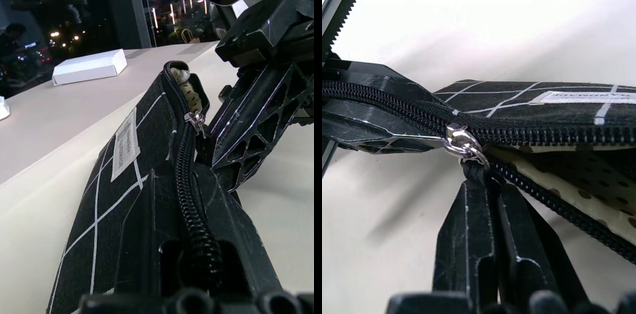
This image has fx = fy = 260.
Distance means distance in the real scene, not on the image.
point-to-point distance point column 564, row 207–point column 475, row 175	28 mm
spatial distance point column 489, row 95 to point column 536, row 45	105 mm
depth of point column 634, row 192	95 mm
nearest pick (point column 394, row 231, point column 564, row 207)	point column 564, row 207
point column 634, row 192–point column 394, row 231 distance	134 mm
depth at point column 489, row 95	129 mm
